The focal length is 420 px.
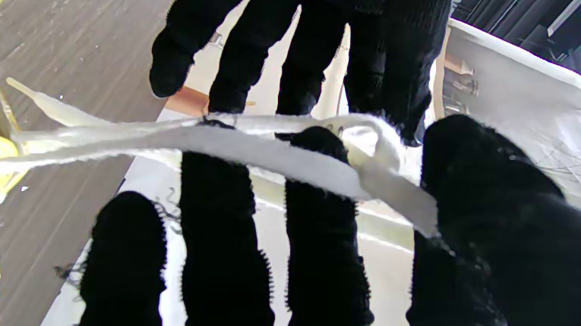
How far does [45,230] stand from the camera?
0.41 m

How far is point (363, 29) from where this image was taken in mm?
203

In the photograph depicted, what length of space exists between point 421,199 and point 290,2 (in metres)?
0.15

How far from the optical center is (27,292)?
1.321 ft

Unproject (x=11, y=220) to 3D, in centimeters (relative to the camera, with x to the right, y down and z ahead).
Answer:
(-22.9, 4.8, 34.1)

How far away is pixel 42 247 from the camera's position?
409 mm

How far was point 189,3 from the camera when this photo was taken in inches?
8.31

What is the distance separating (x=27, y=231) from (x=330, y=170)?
0.38 metres

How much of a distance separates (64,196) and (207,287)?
413 millimetres

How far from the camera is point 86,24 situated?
0.38 m

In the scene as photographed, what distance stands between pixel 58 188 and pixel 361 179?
409 mm

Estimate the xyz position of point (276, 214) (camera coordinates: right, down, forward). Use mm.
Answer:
(-20, 77, 603)

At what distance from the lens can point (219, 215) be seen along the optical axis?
9.8 centimetres

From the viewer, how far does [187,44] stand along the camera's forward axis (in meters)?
0.21

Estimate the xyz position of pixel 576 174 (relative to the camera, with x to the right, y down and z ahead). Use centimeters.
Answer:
(63.7, 2.7, 90.5)

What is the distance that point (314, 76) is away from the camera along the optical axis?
22.9cm
